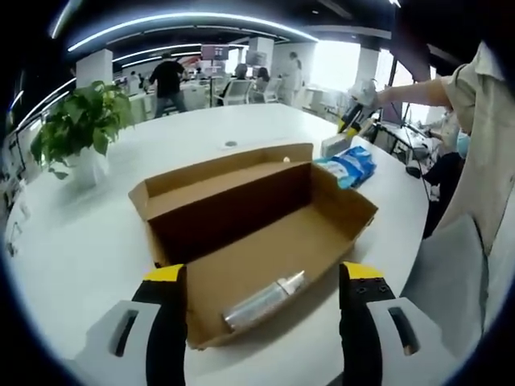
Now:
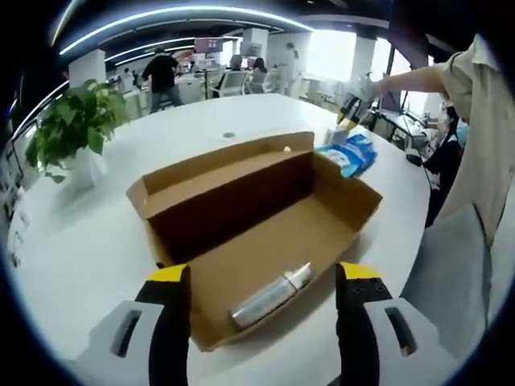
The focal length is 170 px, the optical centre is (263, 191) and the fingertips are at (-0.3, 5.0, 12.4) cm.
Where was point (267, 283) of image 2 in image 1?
[261, 289]
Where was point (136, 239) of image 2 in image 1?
[136, 239]
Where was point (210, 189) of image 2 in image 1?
[209, 195]
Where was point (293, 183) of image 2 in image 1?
[291, 193]
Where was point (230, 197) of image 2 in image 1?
[229, 204]
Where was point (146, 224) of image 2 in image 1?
[146, 226]
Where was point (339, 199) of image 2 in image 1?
[336, 209]
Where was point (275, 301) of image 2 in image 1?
[268, 306]
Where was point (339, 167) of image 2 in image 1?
[337, 179]
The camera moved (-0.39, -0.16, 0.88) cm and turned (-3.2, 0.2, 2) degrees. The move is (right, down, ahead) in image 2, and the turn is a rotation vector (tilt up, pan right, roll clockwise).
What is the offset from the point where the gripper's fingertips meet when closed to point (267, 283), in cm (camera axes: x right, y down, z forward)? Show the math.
Match in image 1: (261, 289)
Lens distortion: too large to triangulate
Depth ≈ 20.2 cm
Right of the camera ≈ 0.5 cm
Down from the camera ≈ 12.2 cm
From the fingertips = (right, down, depth) - fingertips = (0.5, 12.2, 20.2) - (-0.3, 5.0, 12.4) = (0.8, 7.2, 7.8) cm
Is that point where the fingertips would close? no
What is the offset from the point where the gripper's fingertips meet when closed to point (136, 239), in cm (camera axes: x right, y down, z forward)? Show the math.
Match in image 1: (136, 239)
Lens distortion: too large to triangulate
Depth ≈ 22.5 cm
Right of the camera ≈ -22.1 cm
Down from the camera ≈ 8.3 cm
From the fingertips = (right, down, depth) - fingertips = (-22.1, 8.3, 22.5) - (-0.3, 5.0, 12.4) = (-21.8, 3.3, 10.1) cm
Is that point where the fingertips would close? no
